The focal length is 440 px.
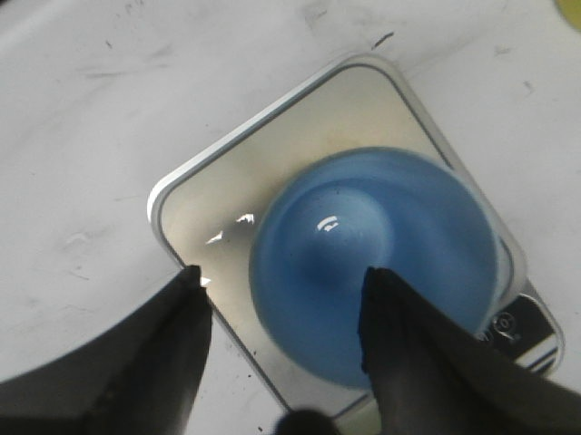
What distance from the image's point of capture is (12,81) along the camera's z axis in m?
0.24

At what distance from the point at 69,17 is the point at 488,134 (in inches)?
9.44

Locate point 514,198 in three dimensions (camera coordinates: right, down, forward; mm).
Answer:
(126, 1, 254)

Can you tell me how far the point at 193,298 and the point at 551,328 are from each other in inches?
8.29

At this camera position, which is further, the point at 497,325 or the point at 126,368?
the point at 497,325

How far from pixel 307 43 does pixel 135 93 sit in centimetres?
9.8

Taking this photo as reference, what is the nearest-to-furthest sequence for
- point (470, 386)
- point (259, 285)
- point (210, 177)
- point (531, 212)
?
point (470, 386)
point (259, 285)
point (210, 177)
point (531, 212)

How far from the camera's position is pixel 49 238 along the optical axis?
24.4cm

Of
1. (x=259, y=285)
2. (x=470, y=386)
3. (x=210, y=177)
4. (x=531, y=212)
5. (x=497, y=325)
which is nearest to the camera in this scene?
(x=470, y=386)

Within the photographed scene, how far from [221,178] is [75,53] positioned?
0.12 meters

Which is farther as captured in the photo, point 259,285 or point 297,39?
point 297,39

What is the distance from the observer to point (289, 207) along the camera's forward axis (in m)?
0.14

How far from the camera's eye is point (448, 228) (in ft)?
0.46

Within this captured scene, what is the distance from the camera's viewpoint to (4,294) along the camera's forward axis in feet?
0.80

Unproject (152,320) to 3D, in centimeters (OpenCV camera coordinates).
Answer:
(-2.7, 2.4, 8.7)

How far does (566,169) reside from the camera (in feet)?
0.84

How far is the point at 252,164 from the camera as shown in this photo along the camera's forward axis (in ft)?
0.68

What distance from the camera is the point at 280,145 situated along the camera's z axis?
0.682ft

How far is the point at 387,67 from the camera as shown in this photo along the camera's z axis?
21.2 centimetres

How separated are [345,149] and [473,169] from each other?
0.09 metres

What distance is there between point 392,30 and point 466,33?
0.137 feet

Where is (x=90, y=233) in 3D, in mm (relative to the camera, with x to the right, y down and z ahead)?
(-110, 20, 245)

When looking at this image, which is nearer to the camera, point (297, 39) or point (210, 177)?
point (210, 177)
